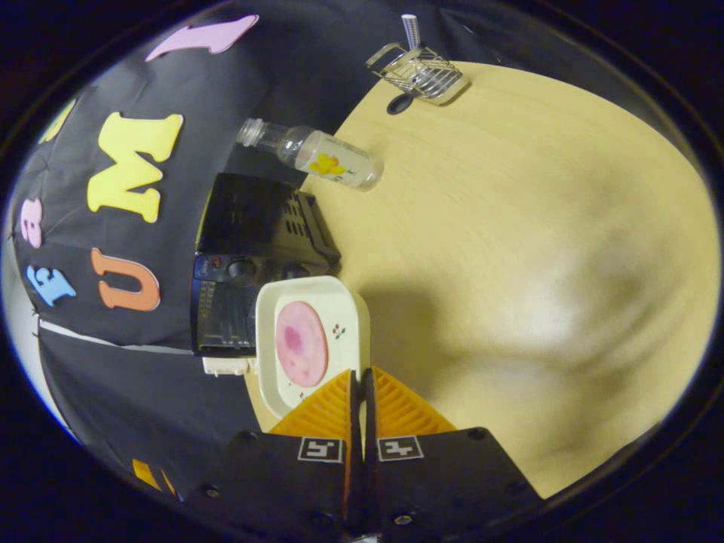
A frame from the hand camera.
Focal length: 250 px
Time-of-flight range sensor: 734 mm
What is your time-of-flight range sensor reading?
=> 734 mm
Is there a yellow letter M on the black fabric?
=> Yes, there is a yellow M on the black fabric.
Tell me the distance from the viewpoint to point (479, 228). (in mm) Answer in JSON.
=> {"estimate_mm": 191}
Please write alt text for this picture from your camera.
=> A wide-angle view of a gripper above a wooden table with a white dish, a small black oven, a clear bottle and a wire basket.
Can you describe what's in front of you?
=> I see a light wooden table with a small black oven, a clear bottle lying on its side, a white dish holding a flat pink item, and a small wire basket. Behind them is black fabric decorated with colourful letters. My gripper, with its orange-yellow fingers, is at the bottom of the view.
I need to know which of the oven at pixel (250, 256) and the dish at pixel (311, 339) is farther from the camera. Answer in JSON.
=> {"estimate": "oven"}
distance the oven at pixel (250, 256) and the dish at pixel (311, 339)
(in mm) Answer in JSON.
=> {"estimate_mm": 131}
